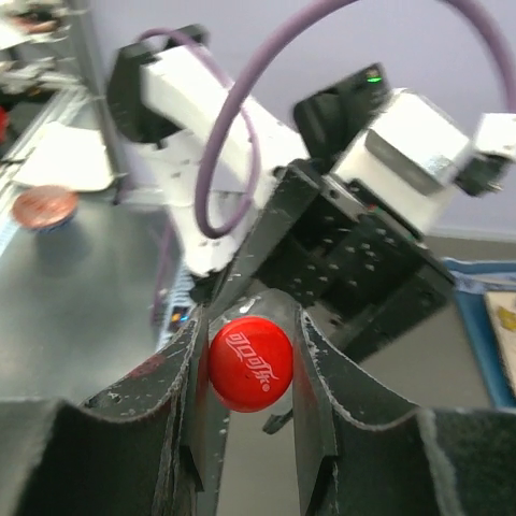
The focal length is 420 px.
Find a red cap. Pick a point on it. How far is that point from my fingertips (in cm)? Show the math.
Where the fingertips would meet: at (255, 318), depth ≈ 14.9 cm
Red cap: at (251, 349), depth ≈ 12.7 cm
Forward = object depth - fingertip depth = 12.7 - 14.9 = -2.2 cm
Right of the fingertips ≈ -0.1 cm
Down from the fingertips ≈ 0.6 cm
Straight-line distance = sqrt(forward^2 + right^2 + down^2) = sqrt((-2.2)^2 + (-0.1)^2 + 0.6^2) = 2.3 cm
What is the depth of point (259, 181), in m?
0.36
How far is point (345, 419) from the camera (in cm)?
6.3
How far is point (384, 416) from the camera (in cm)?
6.5
